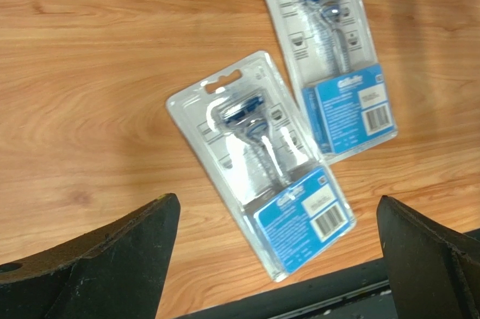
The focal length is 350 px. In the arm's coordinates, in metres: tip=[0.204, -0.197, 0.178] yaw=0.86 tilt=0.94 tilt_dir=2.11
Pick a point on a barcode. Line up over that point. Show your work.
Barcode: pixel (327, 223)
Where the gripper would land: (201, 181)
Error right in the image ~ 0.114 m
Error up in the image ~ -0.040 m
Image right, in the arm's axes = (cos(yaw), sin(yaw)) = (cos(0.86), sin(0.86)) = (0.652, 0.758)
Image up, in the arm's axes = (-sin(yaw), cos(yaw)) = (-0.758, 0.652)
Move = error right * image right + error up * image up = 0.114 * (0.652, 0.758) + (-0.040) * (-0.758, 0.652) = (0.105, 0.060) m
Goal = tip + move = (0.204, -0.197) + (0.105, 0.060) = (0.309, -0.137) m
Length of the move = sqrt(0.105**2 + 0.060**2) = 0.121 m
Lined up before the move (within 0.02 m)? 0.121 >= 0.02, so no
